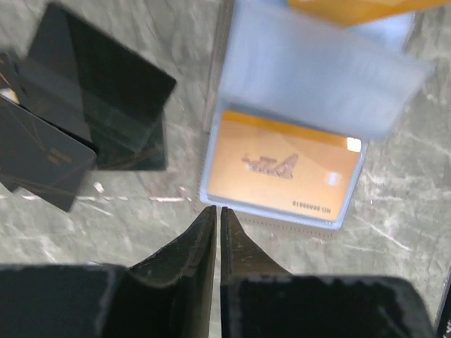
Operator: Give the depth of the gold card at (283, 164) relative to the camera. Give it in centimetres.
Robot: Roughly 19.6 cm.
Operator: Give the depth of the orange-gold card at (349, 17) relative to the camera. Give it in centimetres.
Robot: Roughly 16.5 cm.
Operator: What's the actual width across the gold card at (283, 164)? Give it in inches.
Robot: 2.2 in, roughly.
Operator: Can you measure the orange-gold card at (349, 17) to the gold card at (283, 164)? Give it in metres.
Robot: Just about 0.088 m.
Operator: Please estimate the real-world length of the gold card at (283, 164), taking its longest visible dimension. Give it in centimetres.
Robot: Around 8.8 cm long.
